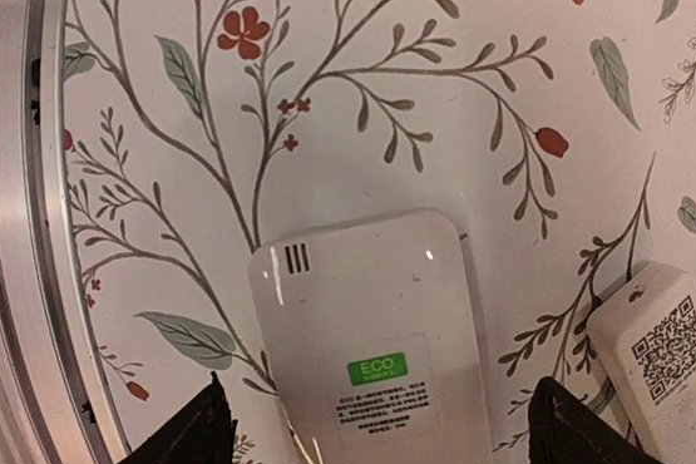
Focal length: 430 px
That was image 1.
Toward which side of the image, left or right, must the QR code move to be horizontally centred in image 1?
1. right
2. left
2
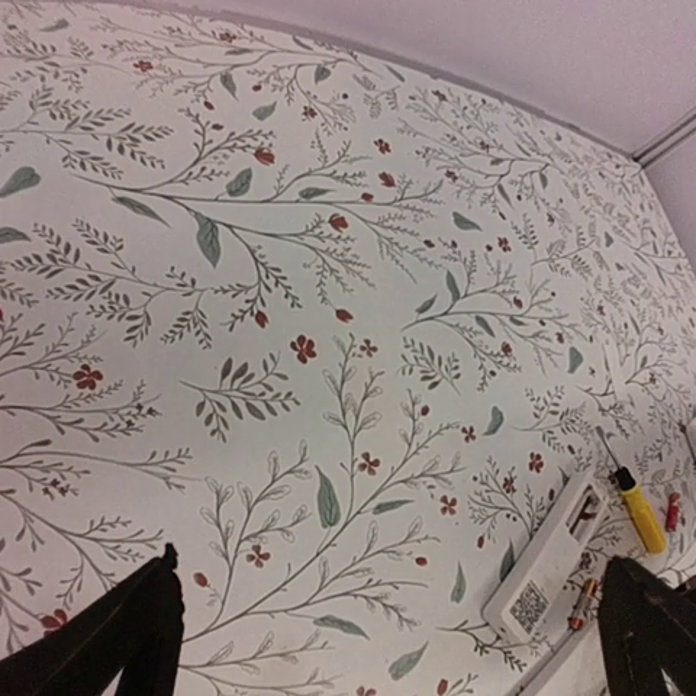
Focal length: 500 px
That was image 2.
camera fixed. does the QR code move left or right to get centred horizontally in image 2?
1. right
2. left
2
